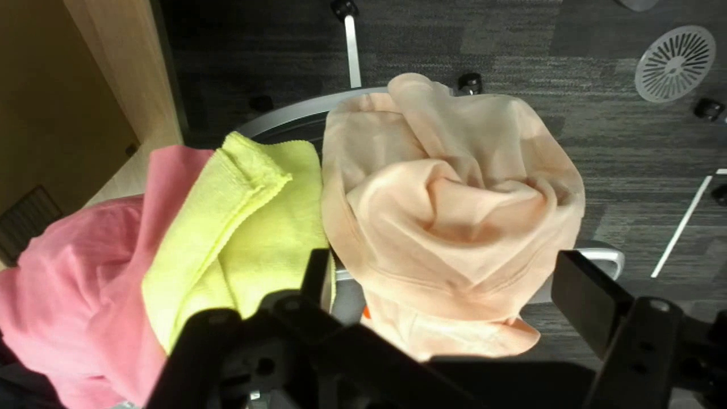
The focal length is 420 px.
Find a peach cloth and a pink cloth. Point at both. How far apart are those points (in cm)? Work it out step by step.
Peach cloth: at (455, 196), depth ≈ 22.9 cm
Pink cloth: at (87, 239), depth ≈ 28.9 cm
Difference across the image ≈ 24.4 cm
Depth difference = 28.9 - 22.9 = 6.0 cm
Straight-line distance = sqrt(difference across the image^2 + depth difference^2) = sqrt(24.4^2 + 6.0^2) = 25.1 cm
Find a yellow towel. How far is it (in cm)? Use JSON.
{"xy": [211, 257], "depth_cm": 24.1}
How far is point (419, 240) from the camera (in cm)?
23.1
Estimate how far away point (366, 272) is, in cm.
24.6
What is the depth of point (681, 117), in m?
1.35
